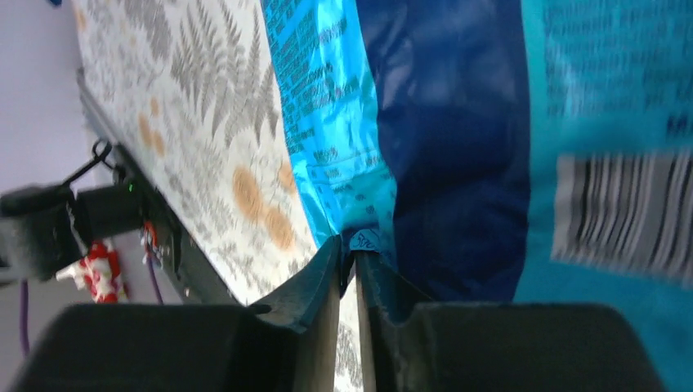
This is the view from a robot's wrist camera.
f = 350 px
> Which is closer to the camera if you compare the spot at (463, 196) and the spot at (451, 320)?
The spot at (451, 320)
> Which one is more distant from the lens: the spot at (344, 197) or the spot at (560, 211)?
The spot at (344, 197)
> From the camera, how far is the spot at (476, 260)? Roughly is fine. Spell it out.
Ten centimetres
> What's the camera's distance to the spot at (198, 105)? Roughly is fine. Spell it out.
Twenty-seven centimetres
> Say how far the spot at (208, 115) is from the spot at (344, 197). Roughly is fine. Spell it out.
Eighteen centimetres
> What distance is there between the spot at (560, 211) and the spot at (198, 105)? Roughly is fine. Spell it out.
Twenty-six centimetres
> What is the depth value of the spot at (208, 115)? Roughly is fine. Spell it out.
Twenty-seven centimetres
